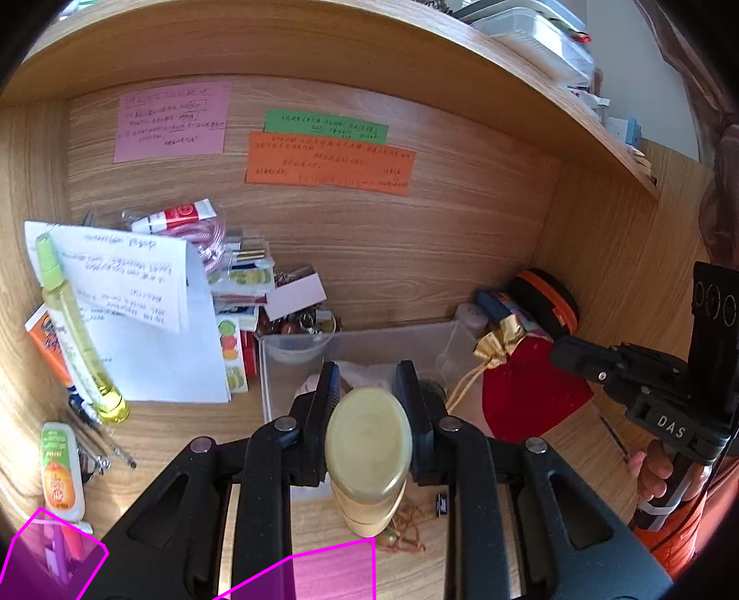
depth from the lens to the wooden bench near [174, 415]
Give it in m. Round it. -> The range from the camera to the wooden bench near [174, 415] is 0.25m.
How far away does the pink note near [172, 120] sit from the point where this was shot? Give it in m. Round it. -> The z-distance from the camera to the pink note near [172, 120] is 0.21m.
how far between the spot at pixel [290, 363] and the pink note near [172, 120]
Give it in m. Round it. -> A string stretched from the spot at pixel [290, 363] to the pink note near [172, 120] would measure 0.32m.
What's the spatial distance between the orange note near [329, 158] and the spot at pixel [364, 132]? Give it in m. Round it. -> In the real scene, the orange note near [329, 158] and the spot at pixel [364, 132] are separated by 0.05m, point to point.
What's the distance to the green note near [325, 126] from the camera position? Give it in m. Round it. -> The green note near [325, 126] has a depth from the camera of 0.28m.
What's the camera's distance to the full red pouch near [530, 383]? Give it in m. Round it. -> In camera coordinates, the full red pouch near [530, 383] has a depth of 0.16m.
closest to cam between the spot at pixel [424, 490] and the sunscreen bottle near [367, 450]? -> Of the sunscreen bottle near [367, 450] and the spot at pixel [424, 490], the one nearer the lens is the sunscreen bottle near [367, 450].
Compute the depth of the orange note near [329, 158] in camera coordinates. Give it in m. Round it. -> The orange note near [329, 158] appears at a camera distance of 0.30m.
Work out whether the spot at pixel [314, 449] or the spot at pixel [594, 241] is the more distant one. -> Between the spot at pixel [314, 449] and the spot at pixel [594, 241], the object deeper in the scene is the spot at pixel [594, 241].
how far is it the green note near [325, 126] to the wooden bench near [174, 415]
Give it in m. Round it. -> The wooden bench near [174, 415] lies at a distance from the green note near [325, 126] of about 0.37m.
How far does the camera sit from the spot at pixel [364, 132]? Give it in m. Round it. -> In this image, the depth of the spot at pixel [364, 132] is roughly 0.30m.
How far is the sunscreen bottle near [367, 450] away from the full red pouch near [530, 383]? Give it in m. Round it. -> The Euclidean distance from the sunscreen bottle near [367, 450] to the full red pouch near [530, 383] measures 0.14m.
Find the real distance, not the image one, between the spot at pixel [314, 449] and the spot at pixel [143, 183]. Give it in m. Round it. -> From the spot at pixel [314, 449] to the spot at pixel [143, 183] it is 0.34m.
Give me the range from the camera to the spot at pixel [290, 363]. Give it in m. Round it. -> In camera coordinates, the spot at pixel [290, 363] has a depth of 0.32m.
